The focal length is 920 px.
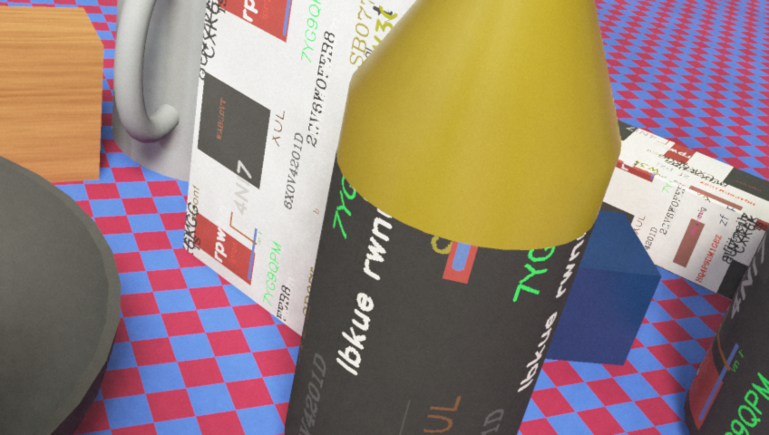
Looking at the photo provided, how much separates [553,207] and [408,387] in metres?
0.054

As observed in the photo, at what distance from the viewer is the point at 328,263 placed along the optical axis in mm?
210

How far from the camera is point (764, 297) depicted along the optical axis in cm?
26.5

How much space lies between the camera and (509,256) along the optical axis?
7.38 inches

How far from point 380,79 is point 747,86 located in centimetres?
50.6

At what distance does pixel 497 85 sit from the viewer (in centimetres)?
17.6

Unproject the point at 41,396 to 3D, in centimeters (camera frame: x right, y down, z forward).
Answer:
(-8.9, 4.7, 23.9)

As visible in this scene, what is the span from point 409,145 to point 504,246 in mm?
28

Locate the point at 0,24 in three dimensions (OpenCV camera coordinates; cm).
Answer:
(-14.1, -7.1, 33.7)

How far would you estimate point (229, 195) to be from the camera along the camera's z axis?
31.1cm

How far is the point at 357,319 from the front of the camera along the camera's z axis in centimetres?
20.4

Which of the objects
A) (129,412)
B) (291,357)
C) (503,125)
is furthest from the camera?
(291,357)

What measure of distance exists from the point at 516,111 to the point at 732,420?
0.495 ft

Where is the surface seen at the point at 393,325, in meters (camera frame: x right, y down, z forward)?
(0.002, 0.024, 0.199)

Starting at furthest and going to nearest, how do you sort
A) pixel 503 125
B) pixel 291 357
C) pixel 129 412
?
pixel 291 357 > pixel 129 412 > pixel 503 125

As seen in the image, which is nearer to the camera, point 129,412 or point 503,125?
point 503,125

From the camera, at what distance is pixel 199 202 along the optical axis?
324 millimetres

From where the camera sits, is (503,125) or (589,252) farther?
(589,252)

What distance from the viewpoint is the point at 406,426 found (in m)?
0.212

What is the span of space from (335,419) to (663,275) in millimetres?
215

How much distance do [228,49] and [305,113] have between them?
0.036 metres

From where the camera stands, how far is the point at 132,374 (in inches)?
10.98
